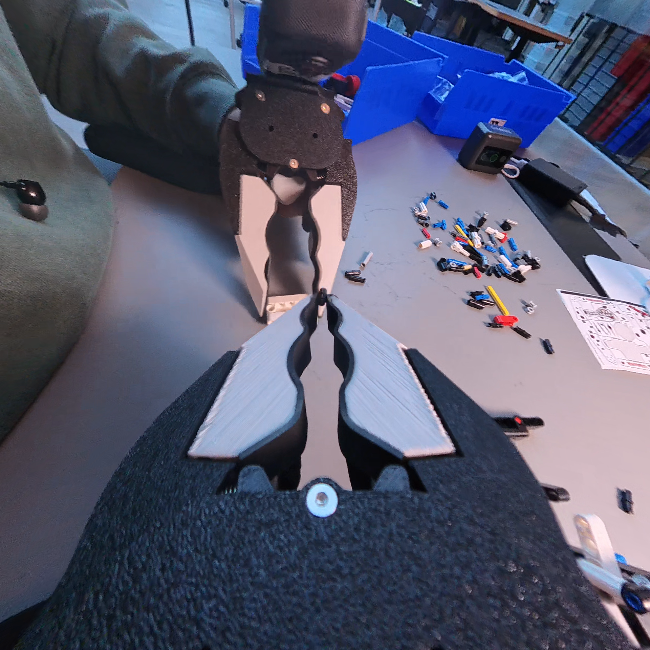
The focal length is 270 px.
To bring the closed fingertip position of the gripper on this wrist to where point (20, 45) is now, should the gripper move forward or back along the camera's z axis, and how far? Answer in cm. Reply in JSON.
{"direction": "forward", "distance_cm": 7.4}

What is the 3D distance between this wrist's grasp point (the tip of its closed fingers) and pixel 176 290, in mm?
141

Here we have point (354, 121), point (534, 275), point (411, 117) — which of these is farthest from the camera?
point (411, 117)

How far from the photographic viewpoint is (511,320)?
279 mm

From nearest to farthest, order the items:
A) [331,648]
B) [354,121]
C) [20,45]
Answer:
[331,648]
[20,45]
[354,121]

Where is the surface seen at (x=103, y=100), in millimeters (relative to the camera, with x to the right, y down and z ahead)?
(-215, -217, 264)

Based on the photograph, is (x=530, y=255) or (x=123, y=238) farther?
(x=530, y=255)

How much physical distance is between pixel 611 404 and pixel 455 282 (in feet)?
0.587

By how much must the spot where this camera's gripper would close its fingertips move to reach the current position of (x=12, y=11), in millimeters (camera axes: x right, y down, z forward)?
(-244, -230, 60)

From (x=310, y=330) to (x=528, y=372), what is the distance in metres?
0.238

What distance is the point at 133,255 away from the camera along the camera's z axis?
232 millimetres

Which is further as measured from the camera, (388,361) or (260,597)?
(388,361)

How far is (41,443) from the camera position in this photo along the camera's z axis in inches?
5.93

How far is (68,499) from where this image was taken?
0.140 meters

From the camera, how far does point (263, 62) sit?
6.06 inches

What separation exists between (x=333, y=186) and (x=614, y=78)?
5.636 metres

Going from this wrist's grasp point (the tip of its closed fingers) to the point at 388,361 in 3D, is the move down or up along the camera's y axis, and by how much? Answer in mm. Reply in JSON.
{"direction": "down", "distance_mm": 27}

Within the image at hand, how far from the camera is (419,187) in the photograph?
411mm

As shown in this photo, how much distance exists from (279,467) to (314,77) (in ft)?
0.695

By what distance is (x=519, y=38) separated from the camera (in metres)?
2.475

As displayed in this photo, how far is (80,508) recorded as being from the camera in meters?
0.139

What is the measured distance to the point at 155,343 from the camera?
19.5 centimetres

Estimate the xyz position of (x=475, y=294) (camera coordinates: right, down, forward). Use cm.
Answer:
(16.2, -3.3, 29.4)

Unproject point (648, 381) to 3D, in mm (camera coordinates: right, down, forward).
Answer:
(333, 58, 281)

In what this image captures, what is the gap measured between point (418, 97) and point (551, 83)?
32.0 centimetres

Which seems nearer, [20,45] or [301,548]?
[301,548]

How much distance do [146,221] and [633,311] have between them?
22.10 inches
